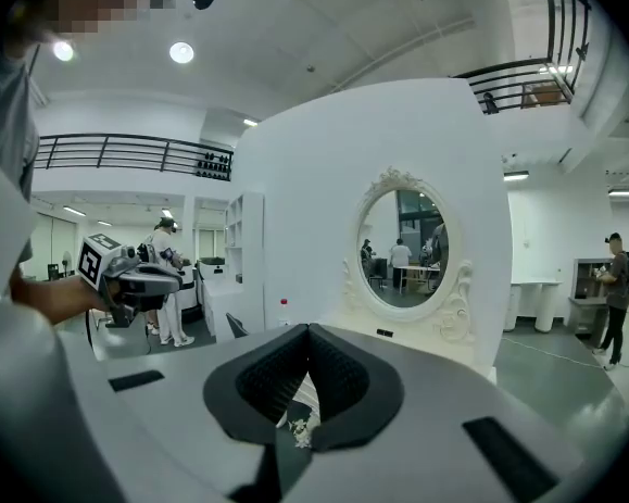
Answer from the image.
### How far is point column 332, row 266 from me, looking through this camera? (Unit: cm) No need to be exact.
98 centimeters.

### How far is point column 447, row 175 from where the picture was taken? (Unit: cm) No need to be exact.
51 centimeters.

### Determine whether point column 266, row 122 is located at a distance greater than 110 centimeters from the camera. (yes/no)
Yes.

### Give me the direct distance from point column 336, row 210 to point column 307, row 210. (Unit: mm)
282 millimeters.

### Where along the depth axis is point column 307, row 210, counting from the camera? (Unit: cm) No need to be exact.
117 centimeters.

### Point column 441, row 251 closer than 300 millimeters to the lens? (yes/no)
No.

